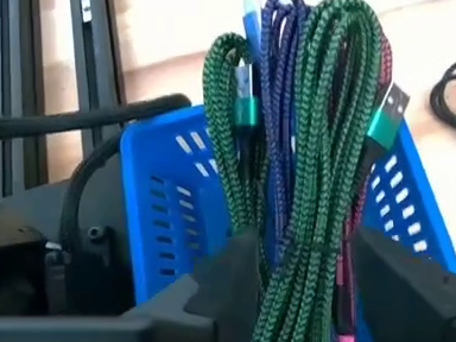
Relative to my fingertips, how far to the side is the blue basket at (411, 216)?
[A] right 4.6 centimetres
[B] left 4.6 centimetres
[A] right 4.6 centimetres
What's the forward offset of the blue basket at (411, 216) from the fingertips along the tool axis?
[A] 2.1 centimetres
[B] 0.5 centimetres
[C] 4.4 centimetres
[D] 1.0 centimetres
[C] 4.4 centimetres
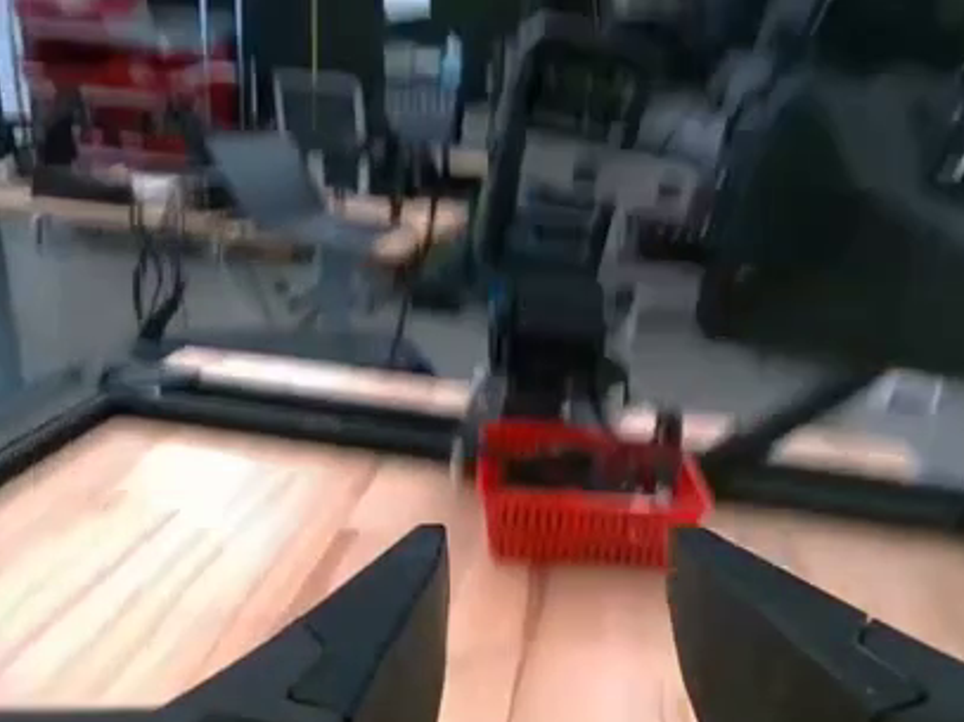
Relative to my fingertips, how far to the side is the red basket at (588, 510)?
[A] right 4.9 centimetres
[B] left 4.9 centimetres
[A] right 4.9 centimetres
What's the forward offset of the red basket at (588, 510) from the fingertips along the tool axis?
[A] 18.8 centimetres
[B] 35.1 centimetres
[B] 35.1 centimetres
